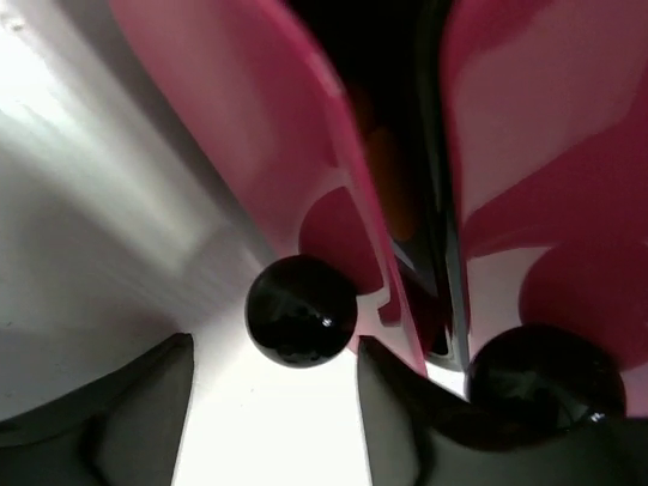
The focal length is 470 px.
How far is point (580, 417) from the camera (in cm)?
8.2
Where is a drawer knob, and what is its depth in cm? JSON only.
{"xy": [301, 309], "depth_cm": 11.7}
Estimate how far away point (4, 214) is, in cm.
9.4
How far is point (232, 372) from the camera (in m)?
0.182
